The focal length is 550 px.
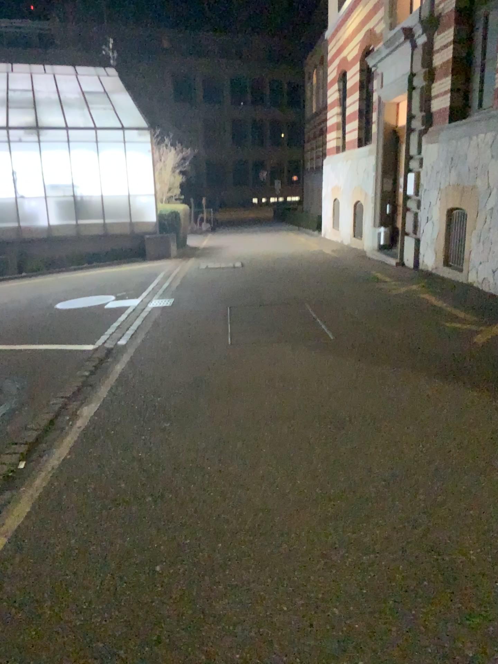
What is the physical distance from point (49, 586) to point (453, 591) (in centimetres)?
161

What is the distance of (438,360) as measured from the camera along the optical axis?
15.9ft

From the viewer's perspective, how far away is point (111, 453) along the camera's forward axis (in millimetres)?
3467

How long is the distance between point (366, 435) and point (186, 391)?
1577mm

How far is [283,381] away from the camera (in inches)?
181

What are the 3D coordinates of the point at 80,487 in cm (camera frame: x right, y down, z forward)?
(-93, 90, 306)

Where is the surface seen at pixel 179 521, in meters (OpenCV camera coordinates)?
(-0.33, 0.96, 2.68)

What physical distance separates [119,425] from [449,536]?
2.33m

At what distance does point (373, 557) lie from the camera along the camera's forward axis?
7.64 feet

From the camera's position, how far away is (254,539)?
250 cm

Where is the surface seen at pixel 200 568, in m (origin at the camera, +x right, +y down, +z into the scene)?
(-0.20, 1.03, 2.33)

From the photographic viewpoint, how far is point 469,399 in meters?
3.98

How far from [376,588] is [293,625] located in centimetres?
38

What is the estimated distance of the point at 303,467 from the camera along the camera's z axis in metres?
3.15

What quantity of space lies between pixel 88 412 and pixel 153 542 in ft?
6.13

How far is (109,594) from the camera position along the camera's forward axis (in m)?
2.20

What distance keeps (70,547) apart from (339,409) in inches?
82.5

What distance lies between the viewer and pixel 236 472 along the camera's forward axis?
3.14 metres
